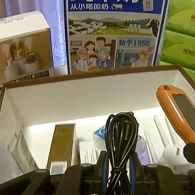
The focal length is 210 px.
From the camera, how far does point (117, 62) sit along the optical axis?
50.1 cm

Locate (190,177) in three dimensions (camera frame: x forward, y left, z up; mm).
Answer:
(84, -44, -38)

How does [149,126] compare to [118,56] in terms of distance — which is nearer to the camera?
[149,126]

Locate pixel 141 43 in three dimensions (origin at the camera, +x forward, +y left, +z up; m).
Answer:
(0.466, -0.103, 0.130)

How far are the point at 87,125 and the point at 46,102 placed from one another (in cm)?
9.7

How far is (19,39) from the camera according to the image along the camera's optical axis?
34.2 centimetres

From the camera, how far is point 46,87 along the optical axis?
357mm

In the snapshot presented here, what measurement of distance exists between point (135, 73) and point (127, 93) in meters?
0.048

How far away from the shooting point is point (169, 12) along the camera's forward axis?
37.2 centimetres

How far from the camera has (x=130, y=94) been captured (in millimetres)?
409

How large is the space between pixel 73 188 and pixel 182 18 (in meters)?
0.393

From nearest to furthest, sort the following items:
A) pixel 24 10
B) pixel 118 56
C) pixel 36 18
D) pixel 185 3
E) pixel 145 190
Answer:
pixel 145 190 < pixel 185 3 < pixel 36 18 < pixel 118 56 < pixel 24 10

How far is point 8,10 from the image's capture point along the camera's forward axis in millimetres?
1134

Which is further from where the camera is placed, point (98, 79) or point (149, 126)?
point (149, 126)

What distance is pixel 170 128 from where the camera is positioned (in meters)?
0.409

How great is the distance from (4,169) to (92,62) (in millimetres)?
324

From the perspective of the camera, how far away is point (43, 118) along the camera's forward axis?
0.406 metres
